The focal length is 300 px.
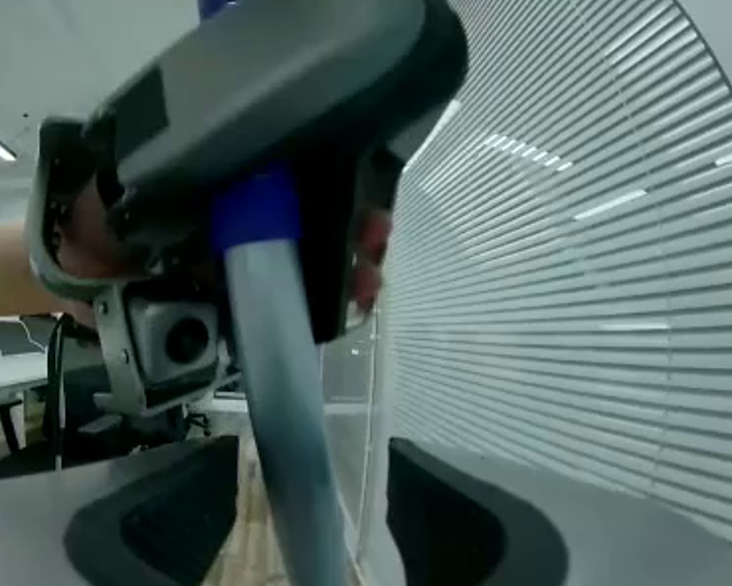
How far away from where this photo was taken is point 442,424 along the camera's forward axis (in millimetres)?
889

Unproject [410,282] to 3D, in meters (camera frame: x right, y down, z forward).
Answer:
(0.172, -0.042, 1.167)

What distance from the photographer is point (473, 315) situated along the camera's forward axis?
31.87 inches

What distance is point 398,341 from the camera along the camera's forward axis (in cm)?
121.6

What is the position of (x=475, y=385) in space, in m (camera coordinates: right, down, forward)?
(0.295, 0.240, 0.776)

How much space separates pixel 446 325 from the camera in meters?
0.93

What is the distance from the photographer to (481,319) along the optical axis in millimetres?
779

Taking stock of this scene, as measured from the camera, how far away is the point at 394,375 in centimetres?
122.8

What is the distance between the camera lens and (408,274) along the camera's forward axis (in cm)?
117.8

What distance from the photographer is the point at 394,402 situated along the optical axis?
120.4 cm

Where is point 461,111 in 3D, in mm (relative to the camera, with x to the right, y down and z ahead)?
(312, -549, 845)

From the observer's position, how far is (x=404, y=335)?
1173 millimetres
